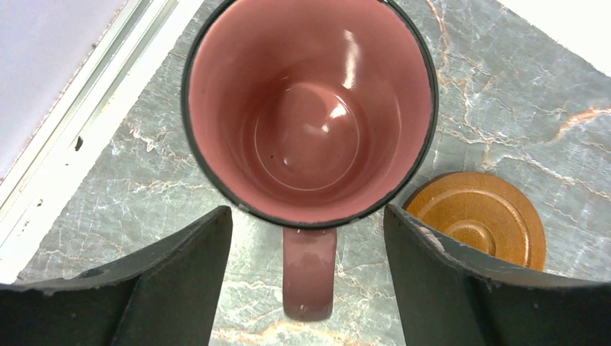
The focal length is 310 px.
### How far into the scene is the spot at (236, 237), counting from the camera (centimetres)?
22.7 centimetres, roughly.

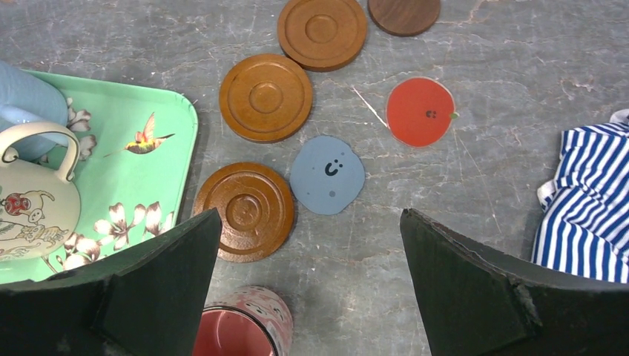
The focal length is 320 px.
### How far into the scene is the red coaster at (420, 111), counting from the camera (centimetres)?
37.6 centimetres, roughly.

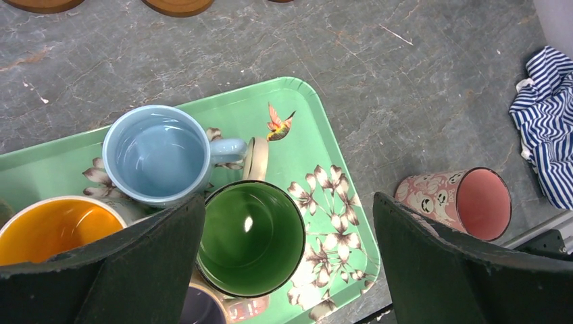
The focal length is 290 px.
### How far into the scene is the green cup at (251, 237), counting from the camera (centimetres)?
33.5 centimetres, roughly.

